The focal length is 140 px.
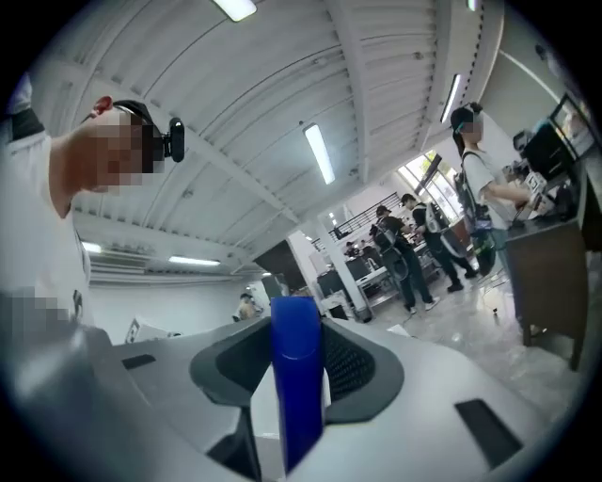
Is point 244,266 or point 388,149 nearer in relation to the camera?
point 388,149

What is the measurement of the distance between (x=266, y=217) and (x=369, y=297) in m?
2.93

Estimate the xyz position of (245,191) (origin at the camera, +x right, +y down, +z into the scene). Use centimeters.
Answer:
(-85.3, -88.2, 210.8)

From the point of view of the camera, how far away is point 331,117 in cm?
151.8

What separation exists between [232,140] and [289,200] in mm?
1628

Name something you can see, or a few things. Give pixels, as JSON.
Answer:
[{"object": "bottle", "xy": [296, 377]}]

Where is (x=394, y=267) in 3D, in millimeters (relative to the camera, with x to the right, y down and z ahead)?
(1323, 290, 1730)

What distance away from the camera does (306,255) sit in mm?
4359

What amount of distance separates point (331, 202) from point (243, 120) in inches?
101.55

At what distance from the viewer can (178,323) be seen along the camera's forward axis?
2446mm

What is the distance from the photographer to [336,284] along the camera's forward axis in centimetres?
324.6

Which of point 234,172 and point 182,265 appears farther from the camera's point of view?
point 182,265

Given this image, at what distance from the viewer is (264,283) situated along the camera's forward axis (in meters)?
3.95

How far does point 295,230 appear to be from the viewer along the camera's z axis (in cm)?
363.5

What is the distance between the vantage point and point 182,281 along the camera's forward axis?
2833 mm

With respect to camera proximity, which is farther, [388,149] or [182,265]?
[182,265]

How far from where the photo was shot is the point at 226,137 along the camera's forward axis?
1.26 meters

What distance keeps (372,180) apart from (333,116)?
2003 mm
